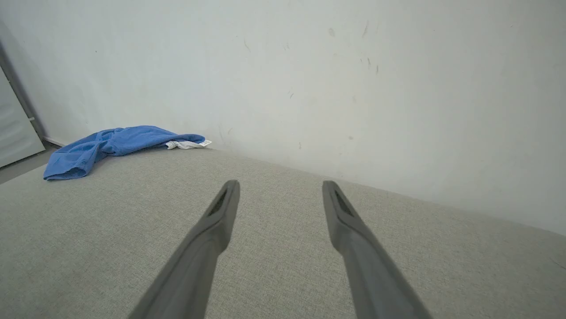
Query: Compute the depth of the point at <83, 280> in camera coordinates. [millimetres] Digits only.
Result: 231
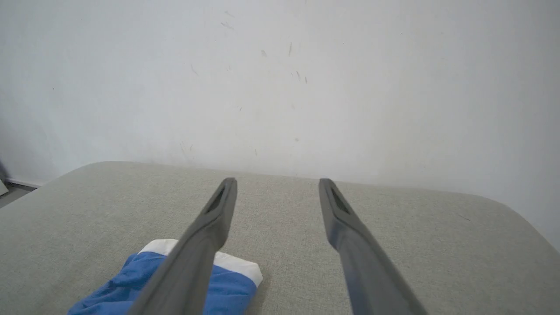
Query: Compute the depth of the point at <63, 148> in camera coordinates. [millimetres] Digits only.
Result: 937
